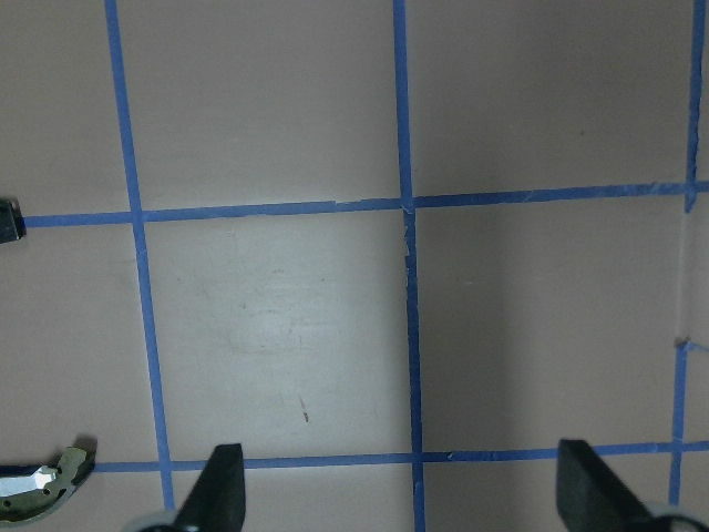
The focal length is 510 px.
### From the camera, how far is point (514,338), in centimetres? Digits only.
46.6

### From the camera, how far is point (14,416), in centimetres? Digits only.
49.0

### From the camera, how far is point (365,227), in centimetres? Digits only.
45.3

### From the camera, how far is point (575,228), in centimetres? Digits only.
44.9

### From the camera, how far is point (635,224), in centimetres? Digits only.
44.6

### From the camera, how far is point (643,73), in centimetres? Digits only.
42.6

